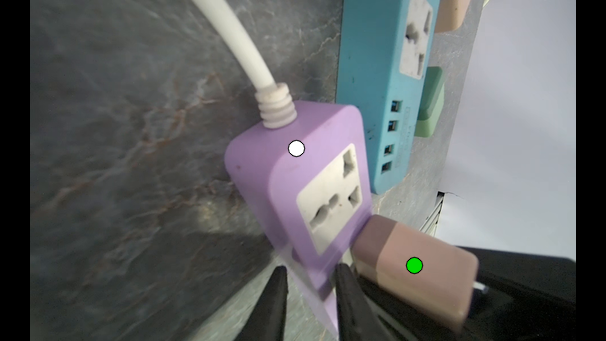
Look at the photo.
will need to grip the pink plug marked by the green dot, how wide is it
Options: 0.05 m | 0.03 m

0.03 m

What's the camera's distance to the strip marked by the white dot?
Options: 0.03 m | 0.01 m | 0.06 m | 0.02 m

0.06 m

